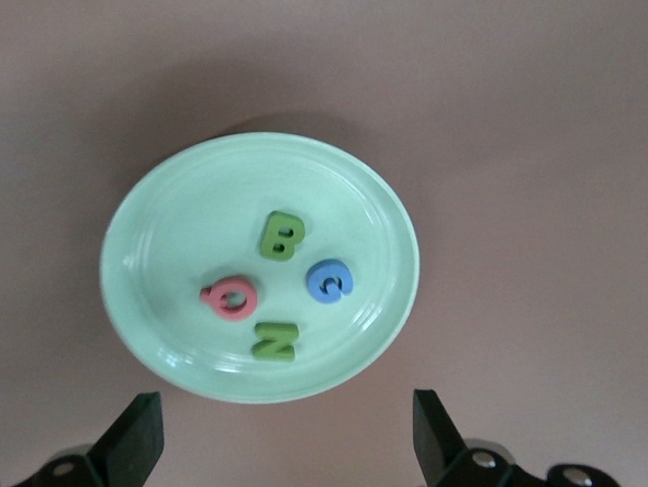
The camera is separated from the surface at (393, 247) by 28.3 centimetres.
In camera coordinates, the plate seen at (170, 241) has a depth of 26.8 centimetres.
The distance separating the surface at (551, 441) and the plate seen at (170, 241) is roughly 41.0 centimetres.
